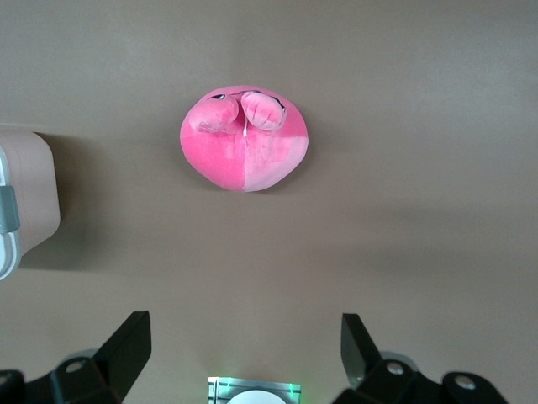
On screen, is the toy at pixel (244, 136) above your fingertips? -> yes
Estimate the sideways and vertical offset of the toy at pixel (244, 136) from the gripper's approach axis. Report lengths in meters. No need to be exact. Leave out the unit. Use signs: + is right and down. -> (-0.02, -0.11)
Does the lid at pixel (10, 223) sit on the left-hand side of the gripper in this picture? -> yes
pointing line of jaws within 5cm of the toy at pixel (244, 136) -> no
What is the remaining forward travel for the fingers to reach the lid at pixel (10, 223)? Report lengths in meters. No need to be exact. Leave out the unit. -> 0.28
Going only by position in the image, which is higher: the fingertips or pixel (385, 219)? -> pixel (385, 219)
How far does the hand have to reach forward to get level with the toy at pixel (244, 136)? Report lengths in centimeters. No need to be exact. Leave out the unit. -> 26
